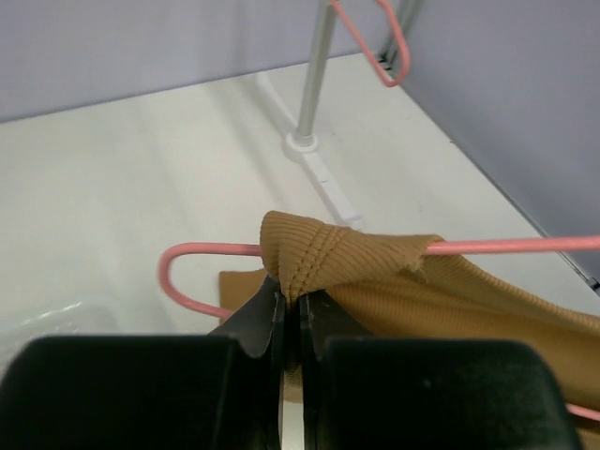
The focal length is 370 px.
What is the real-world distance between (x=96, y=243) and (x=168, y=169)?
6.18 inches

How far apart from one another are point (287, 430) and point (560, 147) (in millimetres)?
639

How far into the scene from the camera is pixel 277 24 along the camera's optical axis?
2.203 ft

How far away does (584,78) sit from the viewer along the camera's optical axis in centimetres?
57.1

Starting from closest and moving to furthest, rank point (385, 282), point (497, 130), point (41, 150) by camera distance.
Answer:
1. point (385, 282)
2. point (41, 150)
3. point (497, 130)

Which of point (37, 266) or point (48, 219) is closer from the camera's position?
point (37, 266)

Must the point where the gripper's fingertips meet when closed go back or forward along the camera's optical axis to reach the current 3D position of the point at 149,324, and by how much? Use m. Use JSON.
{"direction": "forward", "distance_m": 0.293}

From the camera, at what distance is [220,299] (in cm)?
46.9

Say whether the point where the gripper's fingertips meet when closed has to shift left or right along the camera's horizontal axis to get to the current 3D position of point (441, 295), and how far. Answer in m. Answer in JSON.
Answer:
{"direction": "right", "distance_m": 0.061}

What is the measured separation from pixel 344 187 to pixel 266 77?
27.9cm

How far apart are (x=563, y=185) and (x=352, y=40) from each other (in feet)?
1.689

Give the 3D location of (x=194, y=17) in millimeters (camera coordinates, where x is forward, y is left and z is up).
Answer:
(580, 171, 338)

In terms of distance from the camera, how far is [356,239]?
5.28 inches

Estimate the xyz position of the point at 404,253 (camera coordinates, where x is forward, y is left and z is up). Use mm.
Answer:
(136, -38, -9)

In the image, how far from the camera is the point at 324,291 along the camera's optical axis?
115mm

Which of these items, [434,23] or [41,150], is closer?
[41,150]

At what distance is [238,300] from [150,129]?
341mm

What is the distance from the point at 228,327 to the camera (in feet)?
0.280

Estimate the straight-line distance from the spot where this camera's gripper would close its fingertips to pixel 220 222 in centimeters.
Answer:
40.6

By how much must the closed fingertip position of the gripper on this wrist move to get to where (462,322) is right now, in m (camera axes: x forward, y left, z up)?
(0.007, -0.071, -0.021)

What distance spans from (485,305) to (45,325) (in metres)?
0.362

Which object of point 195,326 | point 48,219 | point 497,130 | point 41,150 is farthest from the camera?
point 497,130

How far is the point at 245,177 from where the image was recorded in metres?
0.591

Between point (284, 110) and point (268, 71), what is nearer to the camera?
point (284, 110)

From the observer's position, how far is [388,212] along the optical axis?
605 mm

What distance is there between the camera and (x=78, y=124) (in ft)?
1.933

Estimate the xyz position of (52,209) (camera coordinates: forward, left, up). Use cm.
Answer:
(50.1, 34.4, 2.6)
